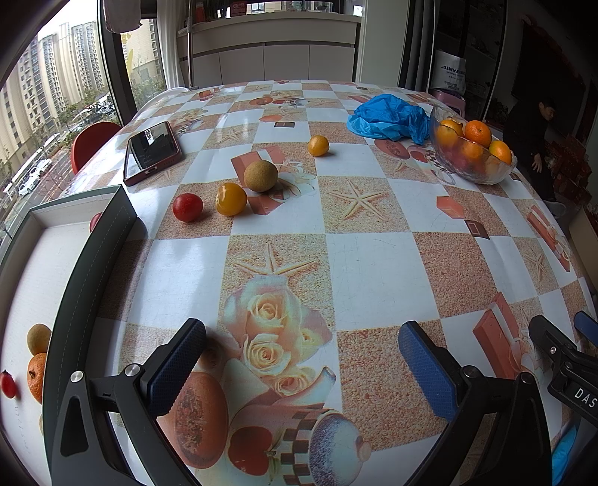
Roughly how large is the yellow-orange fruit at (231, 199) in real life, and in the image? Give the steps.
Actual size ≈ 2.4 cm
Edge pixels: (228, 217), (235, 183)
Size in the image = √((235 − 228)² + (217 − 183)²) = 35 px
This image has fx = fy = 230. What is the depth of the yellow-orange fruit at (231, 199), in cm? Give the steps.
Depth = focal length × actual size ÷ size in the image = 230 × 2.4 ÷ 35 = 15.8 cm
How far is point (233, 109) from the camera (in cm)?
30.7
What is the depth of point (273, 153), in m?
0.21
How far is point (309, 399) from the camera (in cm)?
9.2
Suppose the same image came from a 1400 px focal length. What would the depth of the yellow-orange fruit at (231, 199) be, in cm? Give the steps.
Depth = focal length × actual size ÷ size in the image = 1400 × 2.4 ÷ 35 = 96.0 cm
